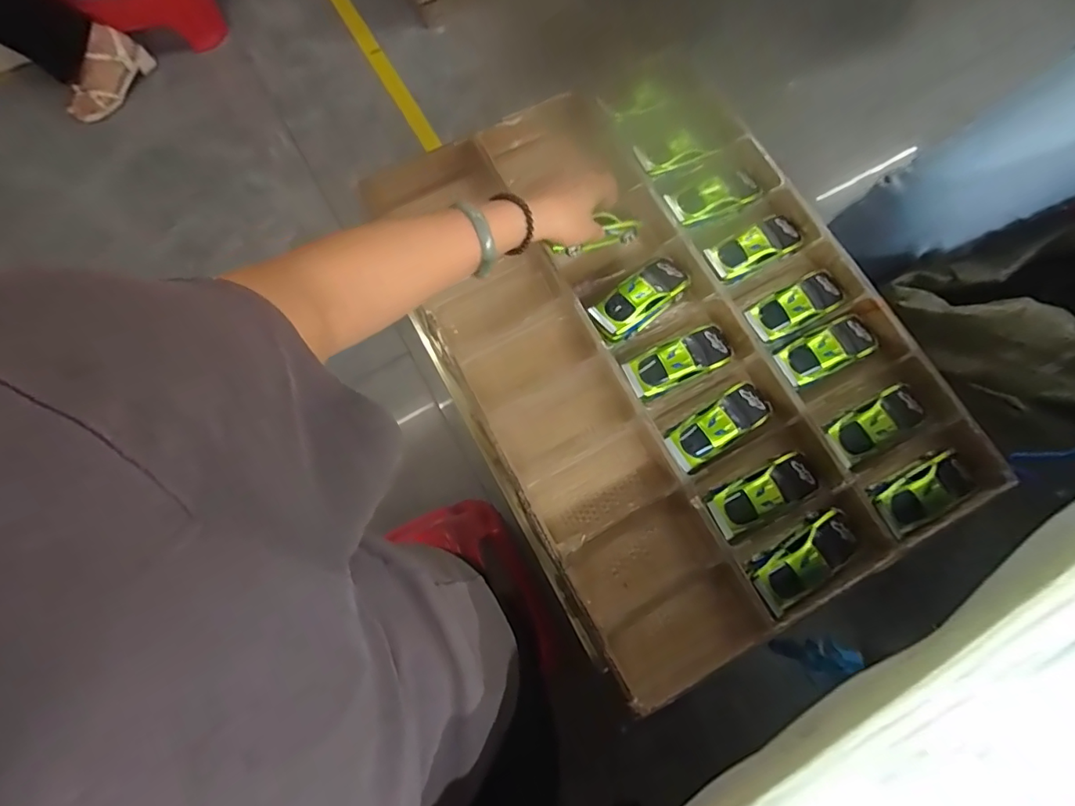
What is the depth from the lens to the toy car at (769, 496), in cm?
53.8
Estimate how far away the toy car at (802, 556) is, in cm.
52.0
